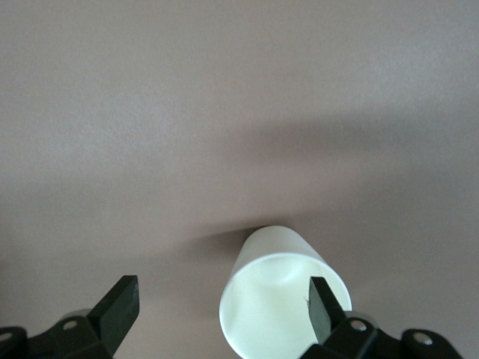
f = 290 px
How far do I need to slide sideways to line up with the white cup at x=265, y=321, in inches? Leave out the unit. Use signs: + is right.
1.1
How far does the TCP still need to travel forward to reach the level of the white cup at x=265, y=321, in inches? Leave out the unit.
1.5
